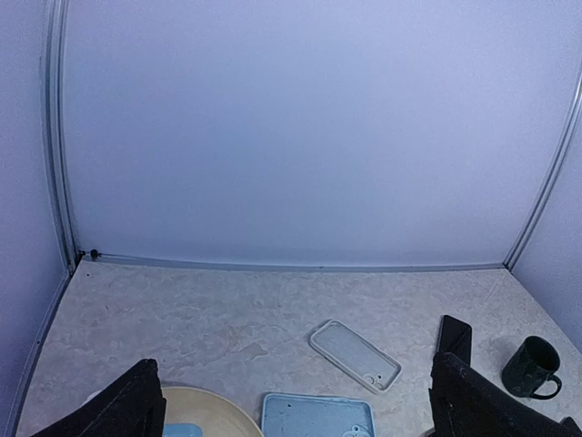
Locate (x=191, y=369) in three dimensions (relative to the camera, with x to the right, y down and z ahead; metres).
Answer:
(-0.142, 0.211, 0.405)

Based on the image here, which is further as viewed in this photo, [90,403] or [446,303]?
[446,303]

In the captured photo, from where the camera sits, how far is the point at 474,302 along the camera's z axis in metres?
0.652

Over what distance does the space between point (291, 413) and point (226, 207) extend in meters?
0.372

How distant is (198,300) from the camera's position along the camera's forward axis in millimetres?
525

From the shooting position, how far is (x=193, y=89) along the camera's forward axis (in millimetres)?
466

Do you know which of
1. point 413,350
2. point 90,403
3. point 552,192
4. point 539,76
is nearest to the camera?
point 90,403

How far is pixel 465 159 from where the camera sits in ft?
2.103

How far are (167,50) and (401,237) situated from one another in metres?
0.609

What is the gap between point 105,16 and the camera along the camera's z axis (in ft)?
1.205

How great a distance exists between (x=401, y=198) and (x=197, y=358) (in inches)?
19.72

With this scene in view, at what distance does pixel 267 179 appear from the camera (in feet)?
1.887

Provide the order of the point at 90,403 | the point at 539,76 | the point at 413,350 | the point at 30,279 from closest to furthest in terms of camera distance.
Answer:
1. the point at 90,403
2. the point at 30,279
3. the point at 413,350
4. the point at 539,76

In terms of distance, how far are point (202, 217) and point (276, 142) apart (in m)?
0.196

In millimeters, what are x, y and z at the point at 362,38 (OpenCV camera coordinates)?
(118, -303, 473)

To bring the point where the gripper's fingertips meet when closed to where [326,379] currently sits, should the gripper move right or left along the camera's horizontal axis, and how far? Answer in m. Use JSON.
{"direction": "right", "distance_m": 0.050}

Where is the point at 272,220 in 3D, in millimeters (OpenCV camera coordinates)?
(-38, 3, 622)

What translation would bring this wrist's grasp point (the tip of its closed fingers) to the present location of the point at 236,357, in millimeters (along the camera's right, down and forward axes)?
(-83, 153, 347)

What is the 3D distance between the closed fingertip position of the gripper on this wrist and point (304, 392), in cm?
36.8

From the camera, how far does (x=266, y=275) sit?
2.038 ft

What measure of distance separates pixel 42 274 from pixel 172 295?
24.4 centimetres

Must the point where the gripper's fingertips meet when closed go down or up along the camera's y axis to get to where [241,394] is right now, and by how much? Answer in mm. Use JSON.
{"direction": "down", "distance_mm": 186}

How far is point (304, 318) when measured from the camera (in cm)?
53.9

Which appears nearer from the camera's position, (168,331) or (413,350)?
(168,331)

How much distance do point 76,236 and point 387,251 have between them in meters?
0.683

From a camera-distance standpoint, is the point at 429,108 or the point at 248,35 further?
the point at 429,108

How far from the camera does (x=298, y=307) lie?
0.561 m
